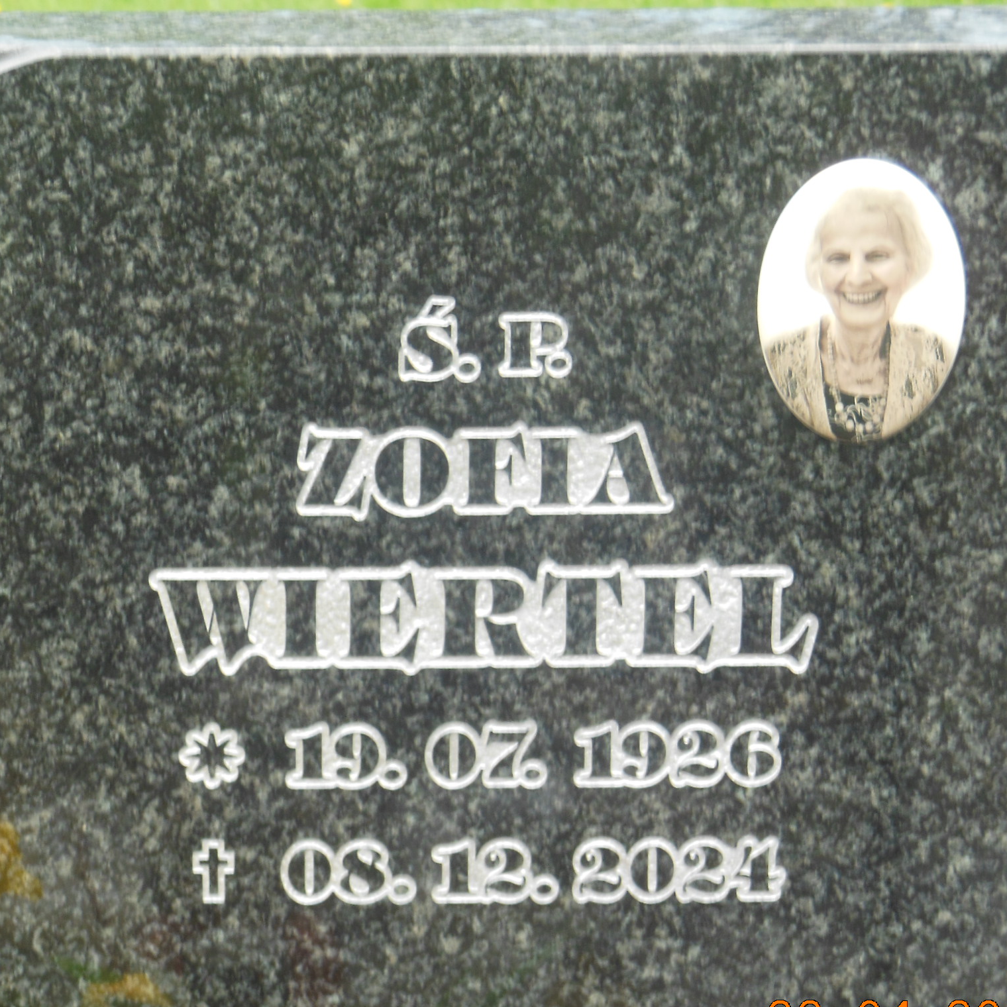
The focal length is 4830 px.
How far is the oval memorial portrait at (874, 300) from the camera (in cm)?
252.0
